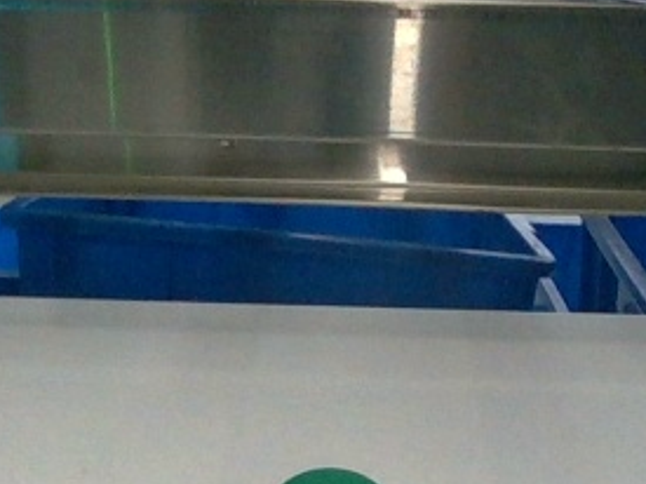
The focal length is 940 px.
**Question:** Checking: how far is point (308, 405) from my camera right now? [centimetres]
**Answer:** 44.8 cm.

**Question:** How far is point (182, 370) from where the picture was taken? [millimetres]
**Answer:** 471 mm.

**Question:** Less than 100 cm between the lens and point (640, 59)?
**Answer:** Yes.

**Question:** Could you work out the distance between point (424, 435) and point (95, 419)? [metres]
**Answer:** 0.152 m.

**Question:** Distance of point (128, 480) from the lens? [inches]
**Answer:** 15.6 in.

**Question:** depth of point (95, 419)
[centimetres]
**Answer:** 43.3 cm.

